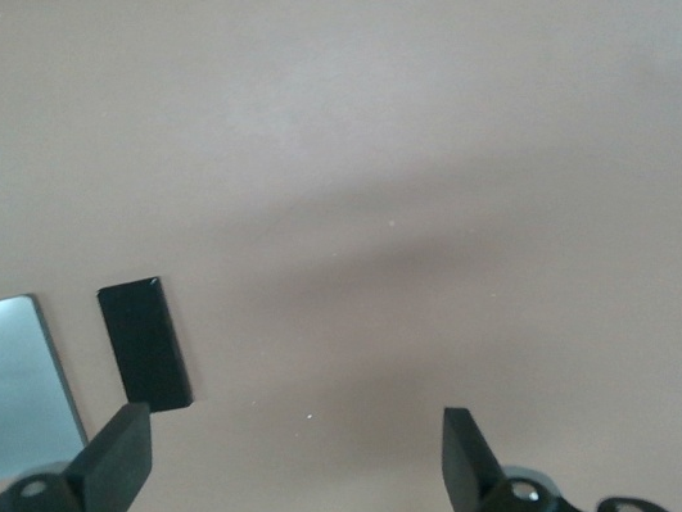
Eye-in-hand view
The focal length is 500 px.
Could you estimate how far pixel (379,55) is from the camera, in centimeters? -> About 51.5 cm
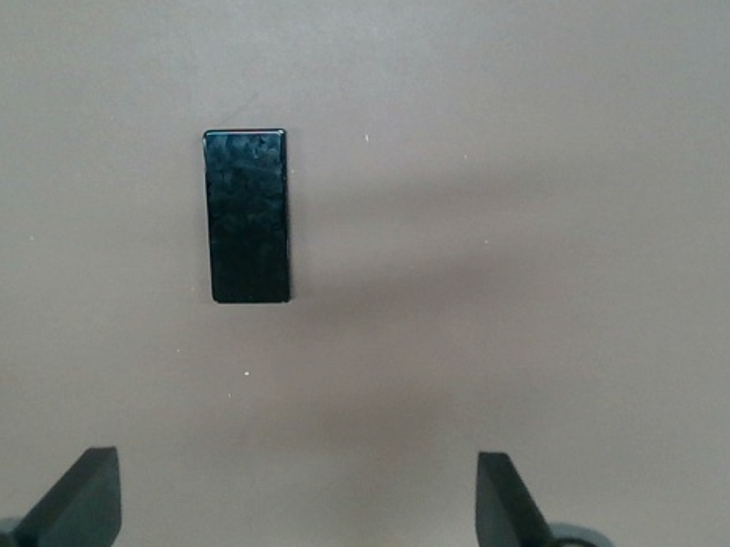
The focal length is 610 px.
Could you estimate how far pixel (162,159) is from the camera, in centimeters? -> About 53.1 cm
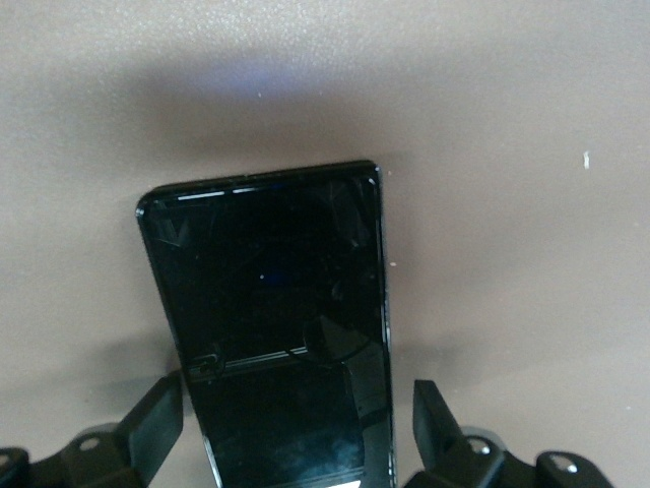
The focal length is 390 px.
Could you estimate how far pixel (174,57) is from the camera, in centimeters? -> About 10.6 cm
